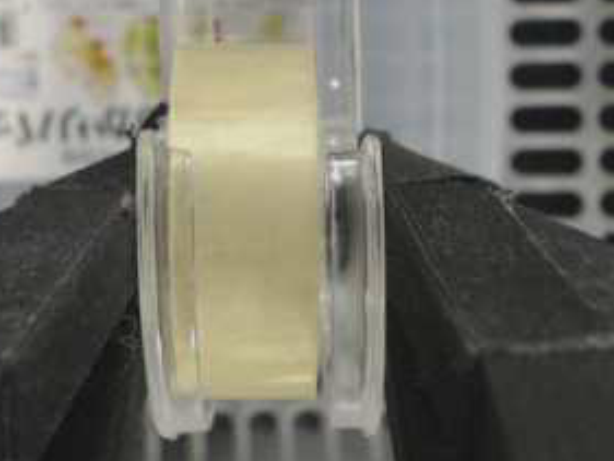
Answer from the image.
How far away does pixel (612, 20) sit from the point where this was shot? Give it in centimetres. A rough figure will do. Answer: 46 centimetres from the camera.
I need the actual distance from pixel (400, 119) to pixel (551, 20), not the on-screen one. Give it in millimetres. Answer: 104 millimetres or so.
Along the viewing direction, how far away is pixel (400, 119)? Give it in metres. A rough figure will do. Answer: It's roughly 0.38 metres from the lens.
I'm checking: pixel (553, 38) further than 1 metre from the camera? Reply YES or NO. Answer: NO.
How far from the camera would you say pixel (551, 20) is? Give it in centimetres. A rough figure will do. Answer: Pixel (551, 20) sits about 46 centimetres away.
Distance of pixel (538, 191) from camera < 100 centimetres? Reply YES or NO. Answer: YES.
